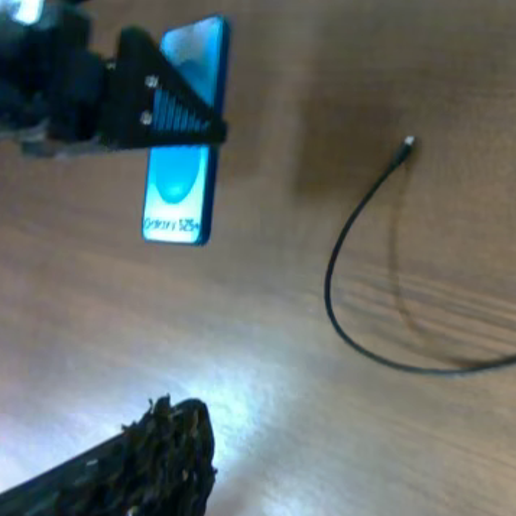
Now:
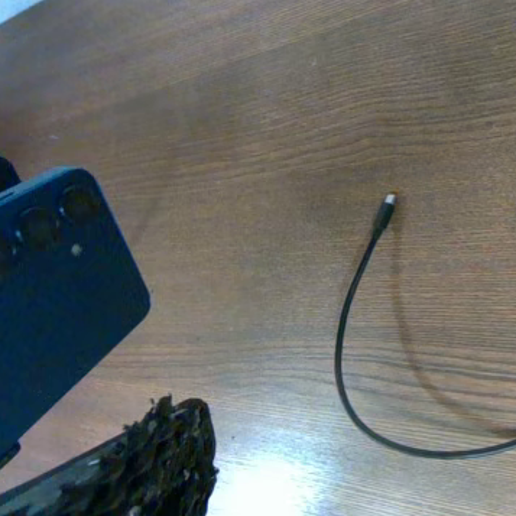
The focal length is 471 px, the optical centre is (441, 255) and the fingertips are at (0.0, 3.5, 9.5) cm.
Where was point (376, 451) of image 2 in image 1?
[342, 360]
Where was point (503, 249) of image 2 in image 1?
[498, 206]
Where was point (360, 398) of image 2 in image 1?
[340, 311]
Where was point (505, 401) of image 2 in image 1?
[468, 335]
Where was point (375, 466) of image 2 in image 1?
[338, 372]
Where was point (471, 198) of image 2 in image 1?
[481, 156]
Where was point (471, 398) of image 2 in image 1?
[440, 328]
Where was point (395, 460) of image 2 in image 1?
[357, 370]
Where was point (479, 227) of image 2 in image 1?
[482, 183]
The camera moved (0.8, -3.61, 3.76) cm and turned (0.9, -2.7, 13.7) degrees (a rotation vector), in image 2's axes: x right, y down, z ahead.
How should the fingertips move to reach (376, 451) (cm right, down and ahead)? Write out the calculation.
Match in image 1: (342, 360)
Lens distortion: small
Corrected for the turn = (342, 360) rotated by (-0.9, 2.7, -13.7) degrees = (393, 385)
Shift in y = 385 - 451 = -66 px
Pixels from centre = 385 - 255 = 130 px
Depth = (focal length * move down - pixels from centre * move ahead) / shift = (471 * (-3.61) - 130 * 3.76) / (-66) = (-1700.31 - 488.8) / (-66) = -2189.11 / (-66) = 33.2 cm
Right of the camera = (x - centre x) * depth / focal length = (376 - 441) * 33.2 / 471 = -4.6 cm
Down from the camera = (y - centre y) * depth / focal length = (451 - 255) * 33.2 / 471 = 13.8 cm
Offset = (right, down, depth) - fingertips = (-4.6, 13.8, 33.2) - (0.0, 3.5, 9.5) = (-4.6, 10.3, 23.7) cm
Between the fingers? no
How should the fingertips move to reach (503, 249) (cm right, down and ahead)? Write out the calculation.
Match in image 1: (498, 206)
Lens distortion: small
Corrected for the turn = (498, 206) rotated by (-0.9, 2.7, -13.7) degrees = (508, 198)
Shift in y = 198 - 249 = -51 px
Pixels from centre = 198 - 255 = -57 px
Depth = (focal length * move down - pixels from centre * move ahead) / shift = (471 * (-3.61) - (-57) * 3.76) / (-51) = (-1700.31 - (-214.32)) / (-51) = -1485.99 / (-51) = 29.1 cm
Right of the camera = (x - centre x) * depth / focal length = (503 - 441) * 29.1 / 471 = 3.8 cm
Down from the camera = (y - centre y) * depth / focal length = (249 - 255) * 29.1 / 471 = -0.4 cm
Offset = (right, down, depth) - fingertips = (3.8, -0.4, 29.1) - (0.0, 3.5, 9.5) = (3.8, -3.9, 19.6) cm
Between the fingers? no
